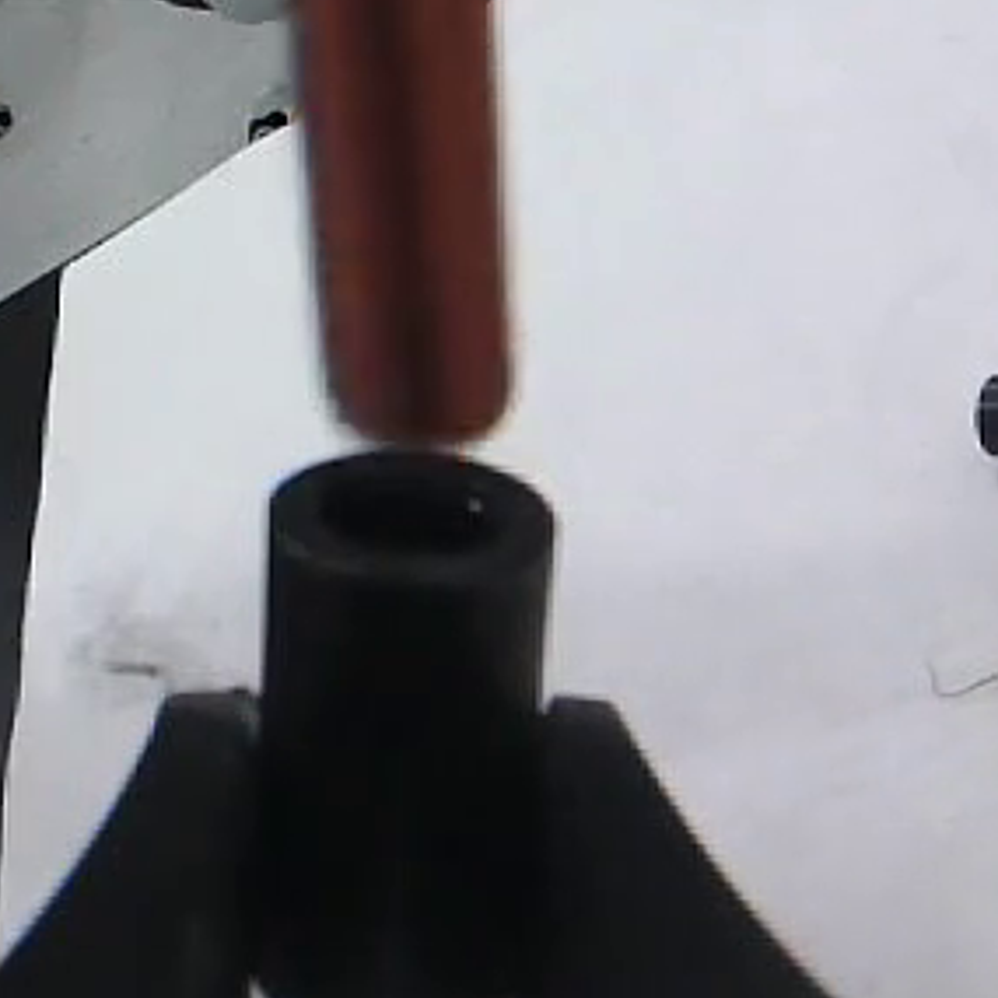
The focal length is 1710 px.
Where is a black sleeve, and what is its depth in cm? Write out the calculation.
Location: (407, 663)
Endpoints: (255, 744), (539, 759)
Size in pixels = √((539 − 255)² + (759 − 744)²) = 284 px
Physical size ≈ 1.8 cm
Distance = focal length × physical size / size in pixels = 1710 × 1.8 / 284 = 10.8 cm
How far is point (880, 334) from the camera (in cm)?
39.8
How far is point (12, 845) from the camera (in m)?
0.437
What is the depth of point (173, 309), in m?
0.593
